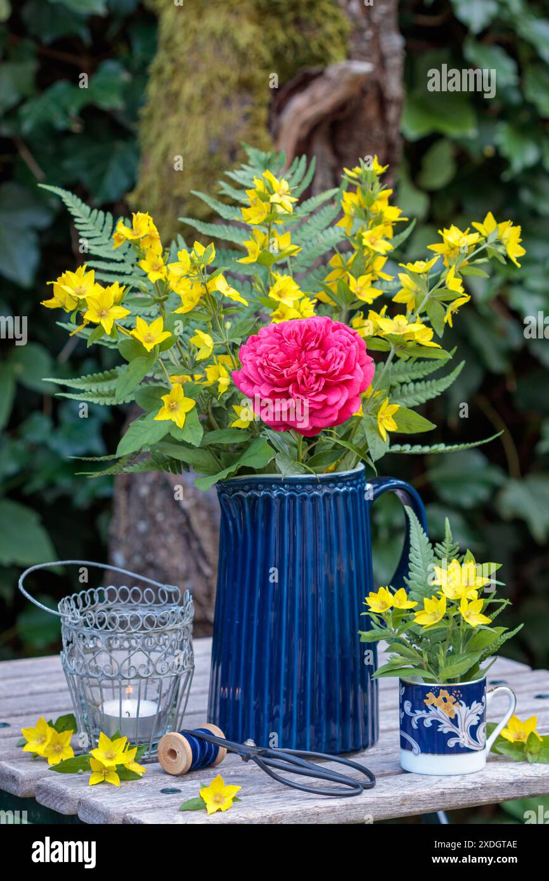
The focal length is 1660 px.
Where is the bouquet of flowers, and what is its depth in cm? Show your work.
Position in the image: (272, 324)
Edges: (54, 381), (515, 261)
Apparent size = √((515 − 54)² + (381 − 261)²) = 476 px
True size ≈ 32.6 cm
Distance = focal length × true size ÷ apparent size = 1660 × 32.6 ÷ 476 = 113.7 cm
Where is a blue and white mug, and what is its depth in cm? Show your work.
Position in the image: (447, 725)
Edges: (400, 745), (515, 697)
Apparent size = √((515 − 400)² + (745 − 697)²) = 125 px
True size ≈ 8.3 cm
Distance = focal length × true size ÷ apparent size = 1660 × 8.3 ÷ 125 = 110.2 cm
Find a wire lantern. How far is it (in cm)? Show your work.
Position in the image: (125, 657)
Edges: (102, 564), (150, 758)
Apparent size = √((150 − 102)² + (758 − 564)²) = 200 px
True size ≈ 13.9 cm
Distance = focal length × true size ÷ apparent size = 1660 × 13.9 ÷ 200 = 115.4 cm
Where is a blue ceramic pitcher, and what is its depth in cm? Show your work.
Position in the image: (298, 610)
Edges: (287, 748), (309, 476)
Apparent size = √((309 − 287)² + (748 − 476)²) = 273 px
True size ≈ 18.9 cm
Distance = focal length × true size ÷ apparent size = 1660 × 18.9 ÷ 273 = 114.9 cm
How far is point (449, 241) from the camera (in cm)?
113.1
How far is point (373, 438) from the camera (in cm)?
112.4
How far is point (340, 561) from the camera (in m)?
1.15
